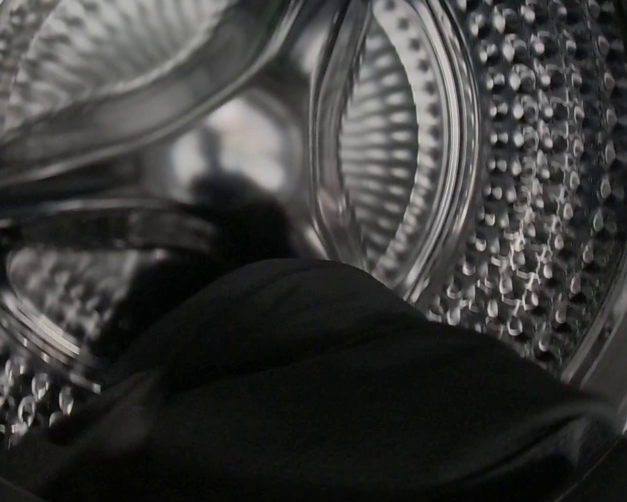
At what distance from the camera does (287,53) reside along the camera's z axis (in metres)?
0.134

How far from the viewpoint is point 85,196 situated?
0.121 meters

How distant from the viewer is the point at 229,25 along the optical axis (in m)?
0.117

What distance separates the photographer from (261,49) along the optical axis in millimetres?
126

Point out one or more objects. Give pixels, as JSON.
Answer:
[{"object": "perforated steel drum", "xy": [556, 105]}]

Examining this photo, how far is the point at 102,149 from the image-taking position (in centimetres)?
11.4

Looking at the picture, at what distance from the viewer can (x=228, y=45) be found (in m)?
0.119

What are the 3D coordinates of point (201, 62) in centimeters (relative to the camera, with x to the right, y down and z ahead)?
(-5.8, -10.8, 11.7)

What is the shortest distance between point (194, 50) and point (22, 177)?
143mm

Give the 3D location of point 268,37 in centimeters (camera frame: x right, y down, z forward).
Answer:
(-2.1, -12.7, 12.6)

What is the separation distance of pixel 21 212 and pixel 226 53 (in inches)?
6.96

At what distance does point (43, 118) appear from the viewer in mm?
94

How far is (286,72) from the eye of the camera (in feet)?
0.454
